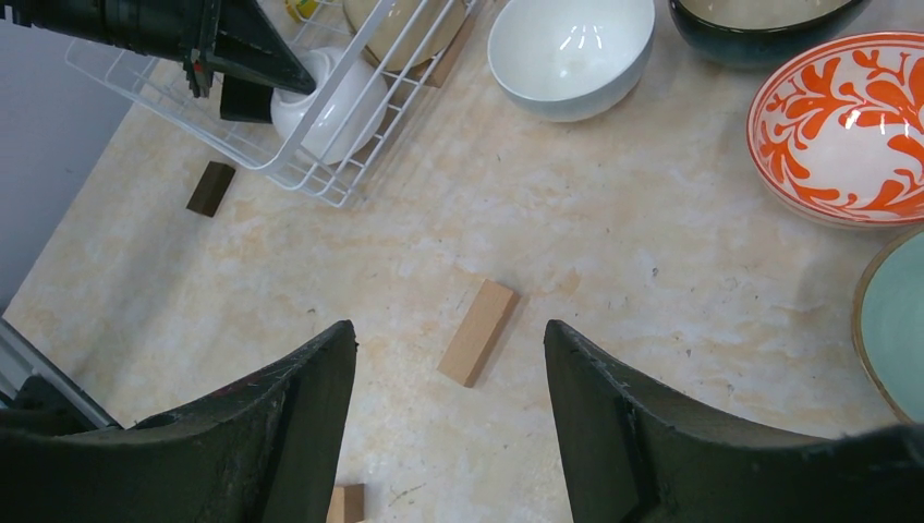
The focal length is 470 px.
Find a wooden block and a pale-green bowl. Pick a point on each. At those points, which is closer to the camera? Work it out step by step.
Wooden block: at (476, 330), depth ≈ 33.4 cm
Pale-green bowl: at (899, 328), depth ≈ 23.3 cm
Comparison: 23.3 < 33.4
Closer: pale-green bowl
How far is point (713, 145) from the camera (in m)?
0.328
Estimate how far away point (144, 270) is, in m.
0.525
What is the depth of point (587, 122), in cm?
37.2
